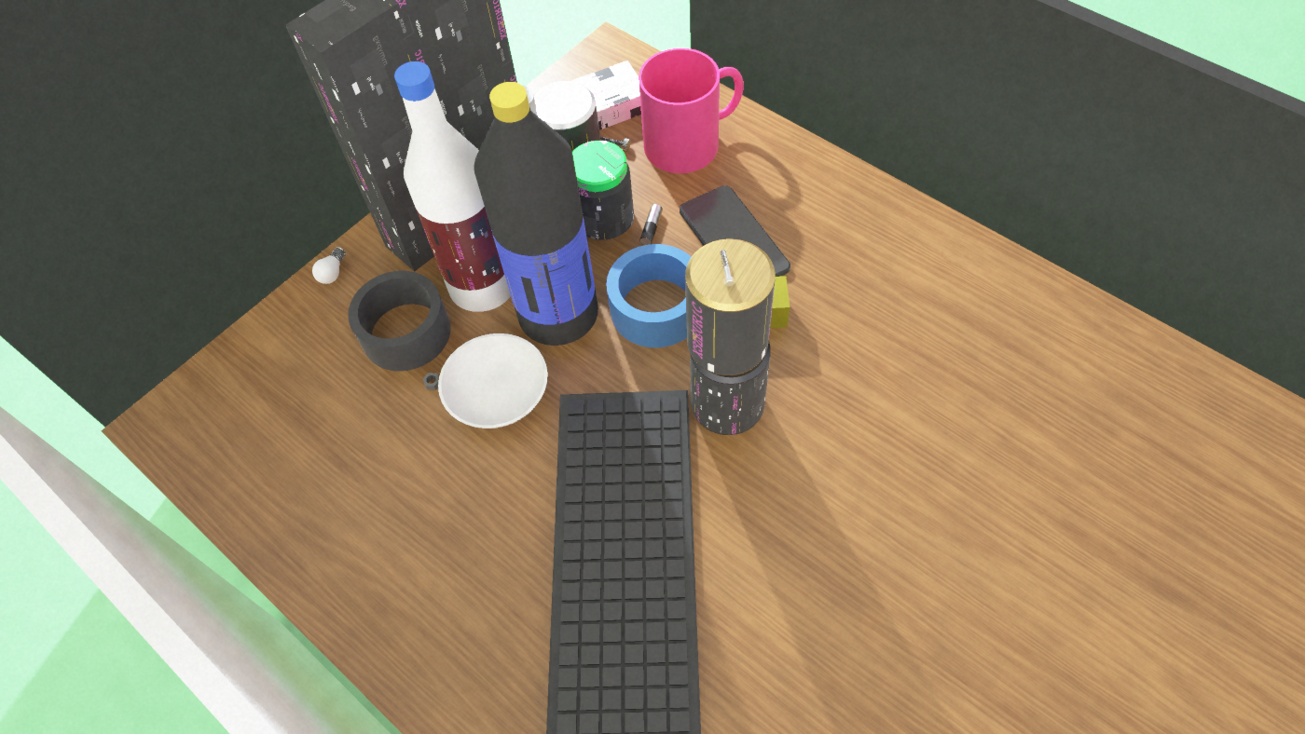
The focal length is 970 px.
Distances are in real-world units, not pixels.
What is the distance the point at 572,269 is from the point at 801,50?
2.043 ft

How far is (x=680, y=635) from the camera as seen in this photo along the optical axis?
84.4 cm

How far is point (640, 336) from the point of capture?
1006mm

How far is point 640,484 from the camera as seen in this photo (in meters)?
0.920

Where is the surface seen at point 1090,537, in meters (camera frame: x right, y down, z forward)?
(0.404, 0.158, 0.891)

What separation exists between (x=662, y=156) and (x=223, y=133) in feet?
2.030

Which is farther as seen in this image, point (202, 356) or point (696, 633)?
point (202, 356)

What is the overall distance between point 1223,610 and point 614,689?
53.9cm

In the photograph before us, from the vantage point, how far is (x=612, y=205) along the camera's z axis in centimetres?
104.5

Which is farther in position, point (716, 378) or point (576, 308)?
point (576, 308)

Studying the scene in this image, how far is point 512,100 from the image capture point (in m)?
0.780

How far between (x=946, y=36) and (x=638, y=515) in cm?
71.2

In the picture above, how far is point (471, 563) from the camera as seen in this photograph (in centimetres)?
90.6

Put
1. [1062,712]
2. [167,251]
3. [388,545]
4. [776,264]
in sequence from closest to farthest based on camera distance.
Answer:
1. [1062,712]
2. [388,545]
3. [776,264]
4. [167,251]

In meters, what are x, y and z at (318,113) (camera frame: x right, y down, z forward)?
(-0.488, -0.371, 1.409)

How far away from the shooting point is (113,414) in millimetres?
1418

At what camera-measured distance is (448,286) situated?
1.034 metres
